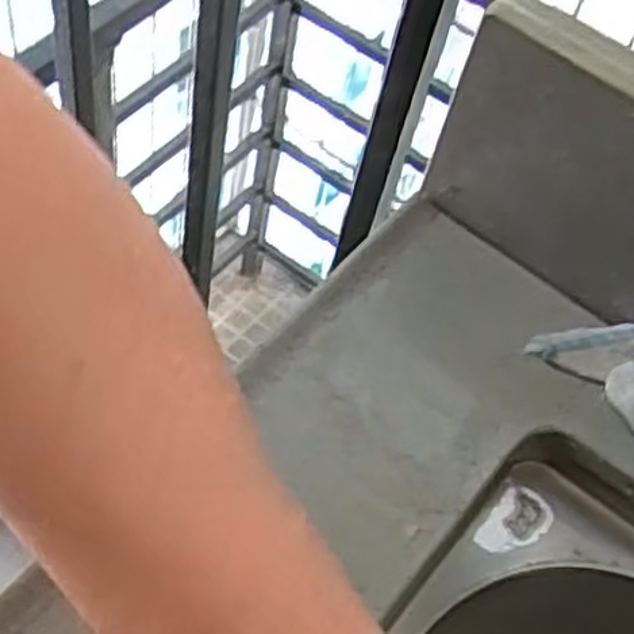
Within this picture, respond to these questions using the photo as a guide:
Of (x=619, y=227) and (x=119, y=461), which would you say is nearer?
(x=119, y=461)

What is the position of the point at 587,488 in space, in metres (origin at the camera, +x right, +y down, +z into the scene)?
(0.125, 0.080, 0.447)

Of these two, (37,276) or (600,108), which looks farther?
(600,108)

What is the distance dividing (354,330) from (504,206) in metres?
0.10

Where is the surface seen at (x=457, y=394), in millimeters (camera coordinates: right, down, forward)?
(64, 36, 440)

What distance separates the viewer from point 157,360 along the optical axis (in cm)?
23.3

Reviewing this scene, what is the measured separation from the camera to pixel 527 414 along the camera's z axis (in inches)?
17.25

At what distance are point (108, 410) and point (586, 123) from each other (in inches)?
10.80

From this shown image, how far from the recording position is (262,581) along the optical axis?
0.22 meters

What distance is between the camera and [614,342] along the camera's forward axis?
1.521 ft

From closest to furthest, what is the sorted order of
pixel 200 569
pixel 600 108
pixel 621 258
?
pixel 200 569, pixel 600 108, pixel 621 258

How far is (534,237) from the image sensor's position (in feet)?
1.57

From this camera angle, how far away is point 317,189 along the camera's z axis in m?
1.72

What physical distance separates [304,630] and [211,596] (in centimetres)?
2.3

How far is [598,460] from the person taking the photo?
43.9 centimetres

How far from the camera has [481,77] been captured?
1.449 ft

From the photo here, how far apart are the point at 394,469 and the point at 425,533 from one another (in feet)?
0.11

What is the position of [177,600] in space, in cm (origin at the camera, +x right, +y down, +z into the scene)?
(-3.3, 6.8, 22.3)

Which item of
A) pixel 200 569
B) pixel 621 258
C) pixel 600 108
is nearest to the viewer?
pixel 200 569

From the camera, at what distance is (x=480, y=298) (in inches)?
18.72

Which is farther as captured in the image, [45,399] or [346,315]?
[346,315]
